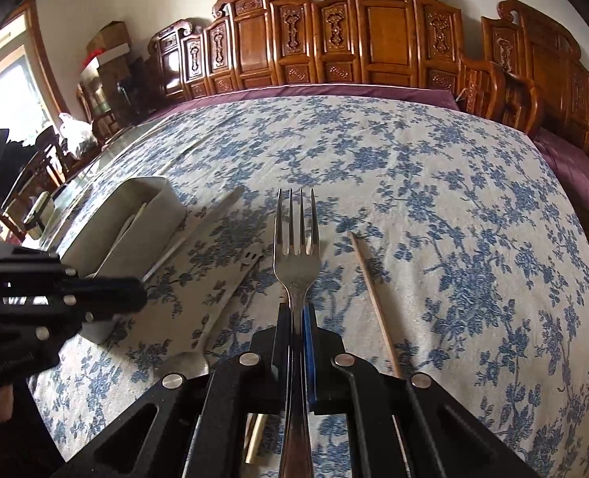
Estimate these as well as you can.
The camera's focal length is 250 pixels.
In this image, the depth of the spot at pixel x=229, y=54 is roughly 1102 millimeters.
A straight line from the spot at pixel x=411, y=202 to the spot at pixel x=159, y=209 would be 274 millimeters long.
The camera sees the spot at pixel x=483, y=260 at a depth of 178 millimeters.
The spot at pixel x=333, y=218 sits 243 millimeters from the camera.
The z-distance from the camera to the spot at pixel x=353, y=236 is 221 millimeters.
